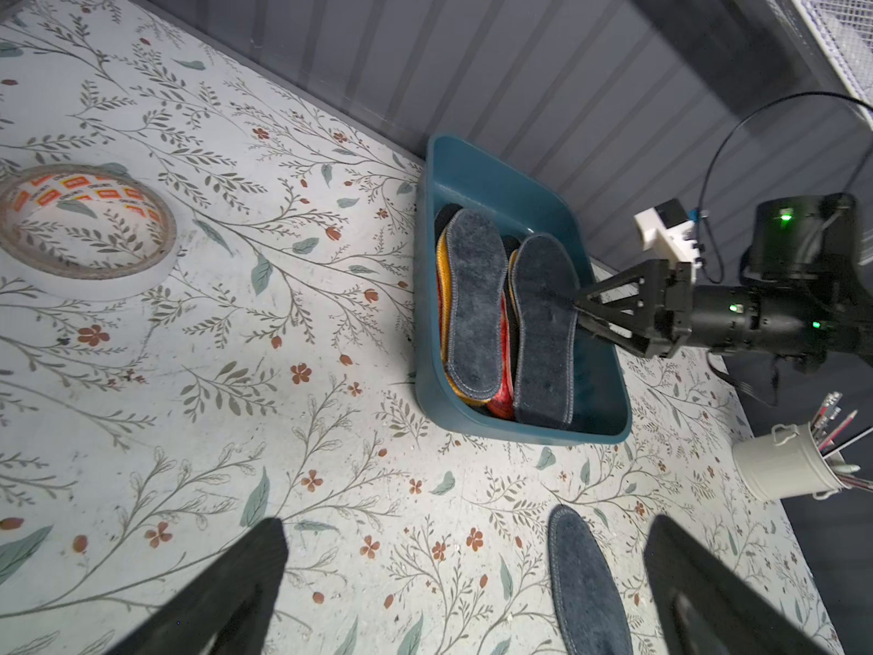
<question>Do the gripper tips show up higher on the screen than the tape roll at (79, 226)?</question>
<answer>No</answer>
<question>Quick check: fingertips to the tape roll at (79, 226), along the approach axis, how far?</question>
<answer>19.8cm</answer>
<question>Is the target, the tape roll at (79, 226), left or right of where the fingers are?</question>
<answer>Left</answer>
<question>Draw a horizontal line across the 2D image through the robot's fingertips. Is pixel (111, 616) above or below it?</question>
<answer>Below</answer>
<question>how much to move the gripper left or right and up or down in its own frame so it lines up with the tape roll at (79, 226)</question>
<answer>Left by 27.1cm, up by 3.1cm</answer>
